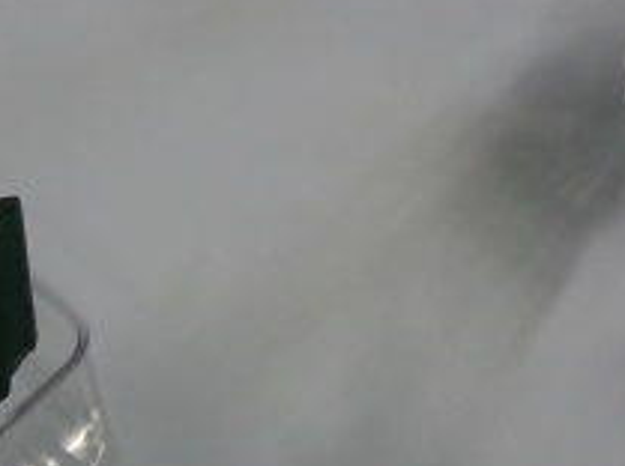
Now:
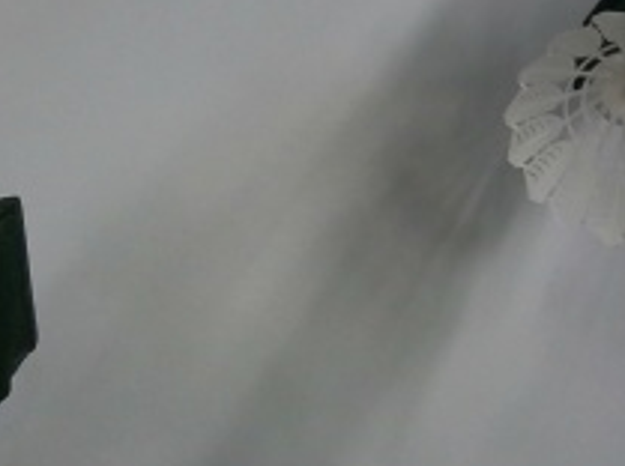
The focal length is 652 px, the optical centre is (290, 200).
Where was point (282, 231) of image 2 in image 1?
[400, 197]
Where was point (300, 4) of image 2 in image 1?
[425, 20]
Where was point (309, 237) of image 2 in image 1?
[426, 206]
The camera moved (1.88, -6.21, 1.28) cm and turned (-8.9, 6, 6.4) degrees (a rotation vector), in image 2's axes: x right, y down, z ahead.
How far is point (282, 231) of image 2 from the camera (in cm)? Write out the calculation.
In image 1: (400, 197)
Lens distortion: small
With the camera's turn undone = (400, 197) rotated by (8.9, -6, -6.4) degrees = (325, 87)
Parallax in y = 87 - 231 = -144 px
Pixels from centre = 87 - 200 = -113 px
Depth = (focal length * move down - pixels from centre * move ahead) / parallax = (652 * (-6.21) - (-113) * 1.28) / (-144) = (-4048.92 - (-144.64)) / (-144) = -3904.28 / (-144) = 27.1 cm
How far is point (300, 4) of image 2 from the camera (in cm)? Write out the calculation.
In image 1: (425, 20)
Lens distortion: small
With the camera's turn undone = (425, 20) rotated by (8.9, -6, -6.4) degrees = (333, -102)
Parallax in y = -102 - 4 = -106 px
Pixels from centre = -102 - 200 = -302 px
Depth = (focal length * move down - pixels from centre * move ahead) / parallax = (652 * (-6.21) - (-302) * 1.28) / (-106) = (-4048.92 - (-386.56)) / (-106) = -3662.36 / (-106) = 34.6 cm
